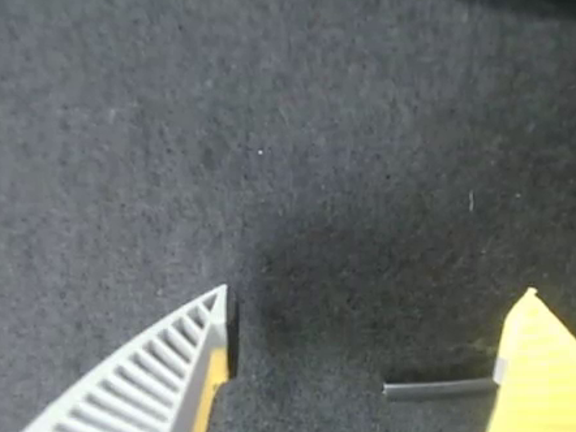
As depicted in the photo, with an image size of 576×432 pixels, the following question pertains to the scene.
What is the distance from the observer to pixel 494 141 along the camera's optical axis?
128 millimetres

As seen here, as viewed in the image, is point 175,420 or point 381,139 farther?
point 381,139

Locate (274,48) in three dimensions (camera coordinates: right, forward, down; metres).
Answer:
(-0.003, 0.126, -0.036)

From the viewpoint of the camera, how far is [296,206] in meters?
0.131

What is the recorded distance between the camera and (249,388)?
5.42 inches

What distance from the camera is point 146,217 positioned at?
132 mm

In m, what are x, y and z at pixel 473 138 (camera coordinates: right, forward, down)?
(0.039, 0.128, -0.016)

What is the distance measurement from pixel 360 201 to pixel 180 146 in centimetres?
4.1

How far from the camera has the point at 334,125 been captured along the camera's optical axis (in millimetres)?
128

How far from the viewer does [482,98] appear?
0.126 metres

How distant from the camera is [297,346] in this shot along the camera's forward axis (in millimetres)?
136

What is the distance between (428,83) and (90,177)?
0.250ft

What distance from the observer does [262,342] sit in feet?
0.445

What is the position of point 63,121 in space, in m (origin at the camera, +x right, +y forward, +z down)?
(-0.050, 0.129, -0.021)

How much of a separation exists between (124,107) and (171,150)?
0.045 ft

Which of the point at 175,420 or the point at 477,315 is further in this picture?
the point at 477,315

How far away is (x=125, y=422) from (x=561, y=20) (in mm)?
112

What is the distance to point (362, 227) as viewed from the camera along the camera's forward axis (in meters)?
0.131

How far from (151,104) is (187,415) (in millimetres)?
68

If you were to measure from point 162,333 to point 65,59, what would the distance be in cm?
6.5
